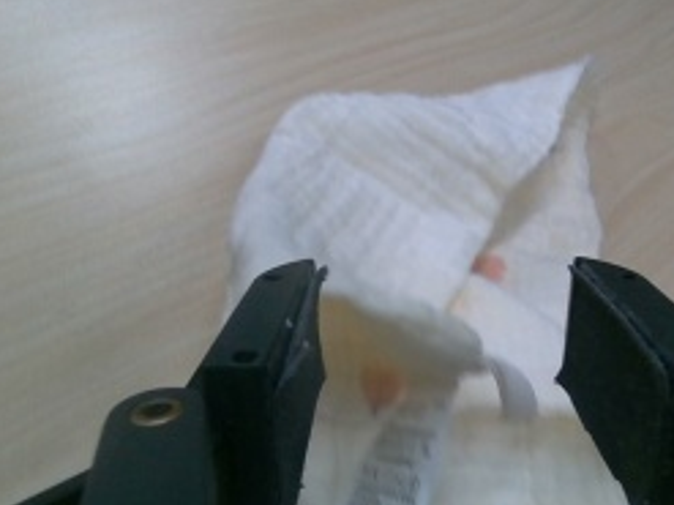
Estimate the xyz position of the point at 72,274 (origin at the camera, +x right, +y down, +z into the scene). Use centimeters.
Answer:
(-8.8, 0.8, 20.8)

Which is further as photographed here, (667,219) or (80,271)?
(667,219)

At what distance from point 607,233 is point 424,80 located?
0.12 meters

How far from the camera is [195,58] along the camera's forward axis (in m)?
0.30

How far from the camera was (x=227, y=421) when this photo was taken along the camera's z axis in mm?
73

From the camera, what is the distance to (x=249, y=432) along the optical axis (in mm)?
73

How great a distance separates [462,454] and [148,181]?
15.6 centimetres

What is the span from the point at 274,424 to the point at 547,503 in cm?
13.6

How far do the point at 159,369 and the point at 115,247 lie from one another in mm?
53

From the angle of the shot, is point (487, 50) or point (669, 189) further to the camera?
point (487, 50)

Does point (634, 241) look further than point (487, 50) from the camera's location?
No

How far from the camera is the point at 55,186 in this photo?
232 millimetres

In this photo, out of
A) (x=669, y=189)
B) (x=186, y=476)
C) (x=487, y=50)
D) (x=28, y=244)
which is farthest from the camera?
(x=487, y=50)

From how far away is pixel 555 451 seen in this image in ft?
0.60

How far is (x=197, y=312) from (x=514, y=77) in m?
0.22

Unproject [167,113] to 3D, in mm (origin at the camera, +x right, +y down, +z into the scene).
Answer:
(-73, -60, 267)

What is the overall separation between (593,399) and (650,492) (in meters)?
0.02

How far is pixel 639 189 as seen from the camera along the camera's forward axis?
274mm

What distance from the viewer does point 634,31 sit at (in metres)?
0.38

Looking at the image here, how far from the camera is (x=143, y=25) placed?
0.31 metres

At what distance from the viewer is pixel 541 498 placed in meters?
0.17

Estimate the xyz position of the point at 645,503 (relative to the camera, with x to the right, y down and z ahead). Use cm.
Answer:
(3.9, 3.2, 7.1)

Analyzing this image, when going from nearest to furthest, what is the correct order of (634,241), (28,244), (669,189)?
(28,244), (634,241), (669,189)
